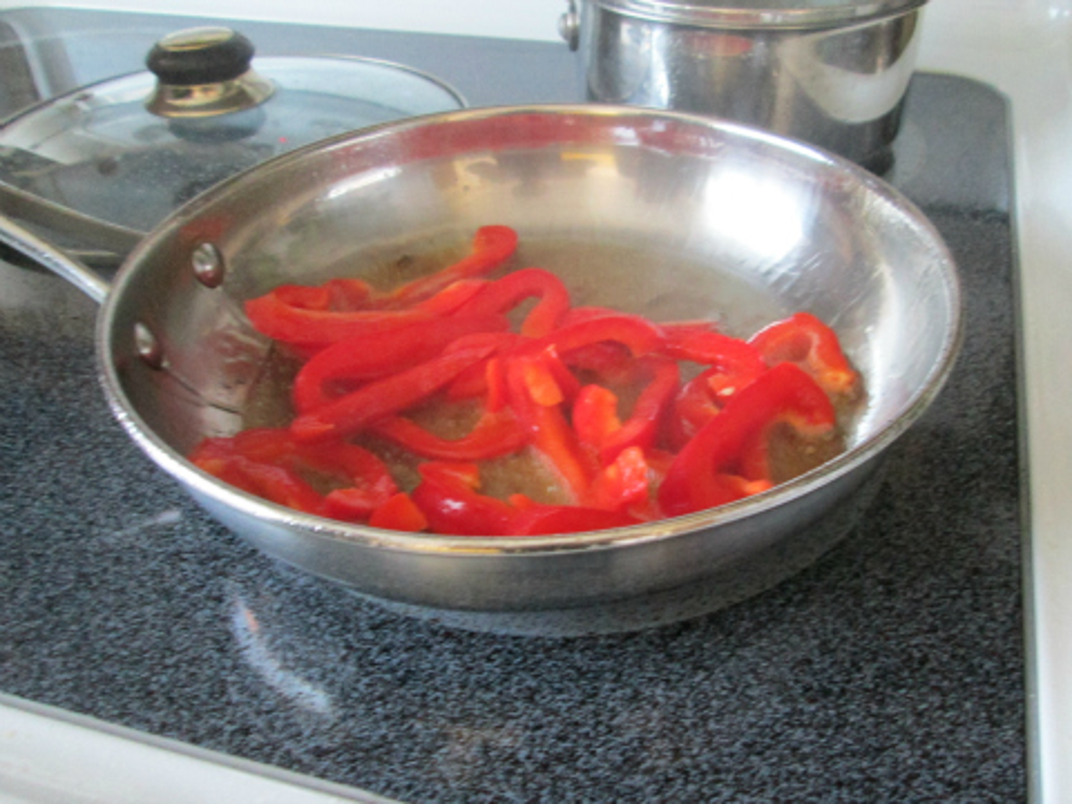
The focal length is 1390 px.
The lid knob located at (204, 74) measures five centimetres across.
